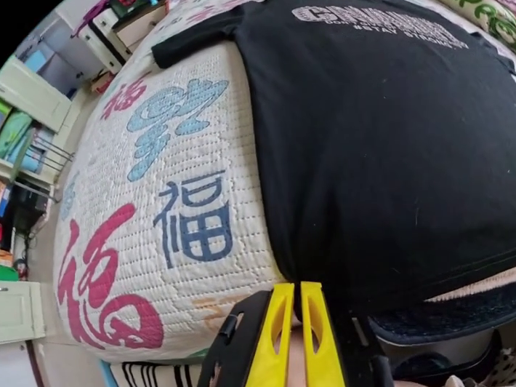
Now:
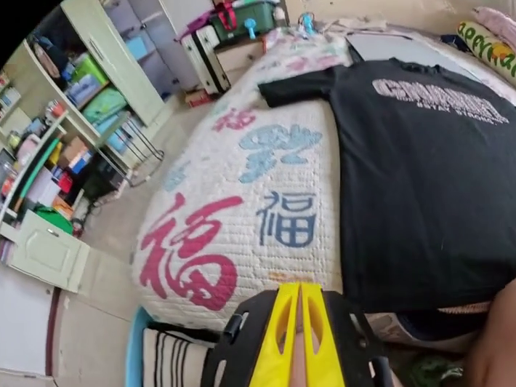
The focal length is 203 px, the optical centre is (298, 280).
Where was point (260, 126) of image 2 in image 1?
[151, 95]
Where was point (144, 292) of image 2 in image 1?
[84, 347]
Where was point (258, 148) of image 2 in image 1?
[148, 125]
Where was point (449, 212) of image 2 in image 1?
[423, 162]
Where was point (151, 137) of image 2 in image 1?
[64, 142]
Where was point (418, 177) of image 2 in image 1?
[372, 116]
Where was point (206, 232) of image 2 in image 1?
[106, 268]
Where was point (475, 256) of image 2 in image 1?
[463, 222]
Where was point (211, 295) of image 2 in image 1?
[142, 339]
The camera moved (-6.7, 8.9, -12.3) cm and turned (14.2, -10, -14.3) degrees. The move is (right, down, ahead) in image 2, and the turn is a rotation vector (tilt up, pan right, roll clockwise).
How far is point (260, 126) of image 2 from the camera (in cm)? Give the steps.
In image 1: (151, 95)
Lens distortion: too large to triangulate
Estimated depth: about 60.9 cm
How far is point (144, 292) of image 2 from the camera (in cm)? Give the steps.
In image 1: (84, 347)
Lens distortion: too large to triangulate
Estimated depth: about 51.2 cm
